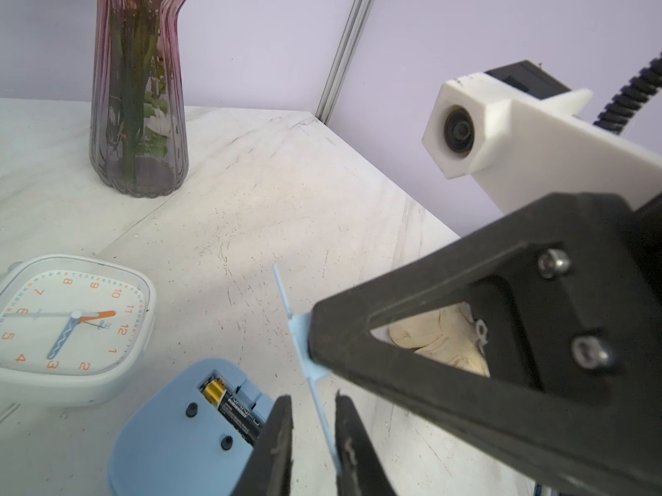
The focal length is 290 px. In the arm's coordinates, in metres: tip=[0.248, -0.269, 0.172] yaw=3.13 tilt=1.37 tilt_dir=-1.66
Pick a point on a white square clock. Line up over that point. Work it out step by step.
White square clock: at (58, 325)
Going straight down, the gripper lands at: (318, 412)
Offset right in the image ≈ -0.144 m
Offset up in the image ≈ 0.078 m
Image right, in the arm's axes = (cos(yaw), sin(yaw)) = (cos(3.13), sin(3.13)) = (-1.000, 0.012)
Image up, in the arm's axes = (-sin(yaw), cos(yaw)) = (-0.012, -1.000)
Move = offset right · image right + offset up · image up = -0.144 · (-1.000, 0.012) + 0.078 · (-0.012, -1.000) = (0.143, -0.080) m
New position = tip + move = (0.248, -0.269) + (0.143, -0.080) = (0.391, -0.349) m
Length of the move = √(0.143² + (-0.080)²) = 0.164 m
Lined up before the move (within 0.02 m)? 0.164 ≥ 0.02, so no
